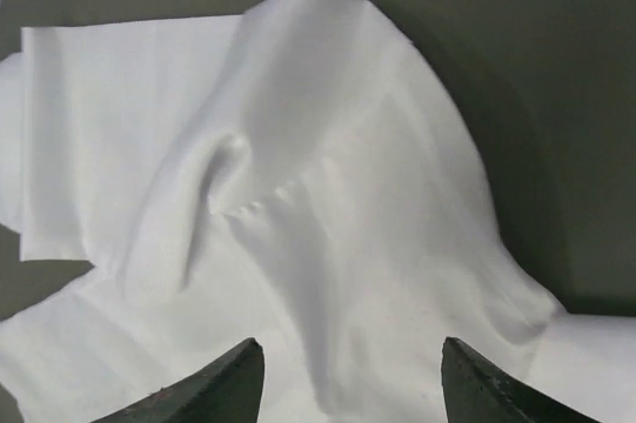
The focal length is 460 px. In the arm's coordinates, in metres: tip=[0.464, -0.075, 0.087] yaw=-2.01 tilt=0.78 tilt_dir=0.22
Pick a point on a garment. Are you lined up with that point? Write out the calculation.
Garment: pixel (265, 174)
Spot straight below the gripper: (426, 295)
Gap right in the picture ~ -0.082 m
Gap up in the picture ~ 0.049 m
Picture right, in the arm's axes = (cos(yaw), sin(yaw)) = (cos(-2.01), sin(-2.01)) = (-0.425, -0.905)
Picture up, in the arm's axes = (-sin(yaw), cos(yaw)) = (0.905, -0.425)
Move = gap right * picture right + gap up * picture up = -0.082 * (-0.425, -0.905) + 0.049 * (0.905, -0.425) = (0.079, 0.053) m
Goal = tip + move = (0.464, -0.075) + (0.079, 0.053) = (0.543, -0.022) m
Distance to move = sqrt(0.079**2 + 0.053**2) = 0.095 m
Lined up (within 0.02 m)? 0.095 >= 0.02, so no
